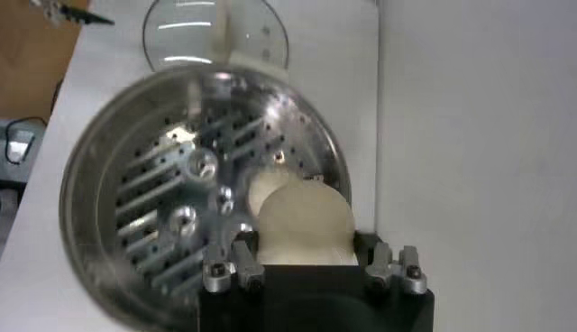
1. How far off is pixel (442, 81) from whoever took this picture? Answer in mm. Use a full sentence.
Pixel (442, 81) has a depth from the camera of 474 millimetres.
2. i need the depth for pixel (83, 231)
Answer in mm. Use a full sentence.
In camera coordinates, pixel (83, 231) has a depth of 301 millimetres.
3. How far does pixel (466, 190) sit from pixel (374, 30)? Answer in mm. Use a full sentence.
In the real scene, pixel (374, 30) and pixel (466, 190) are separated by 480 millimetres, point to point.
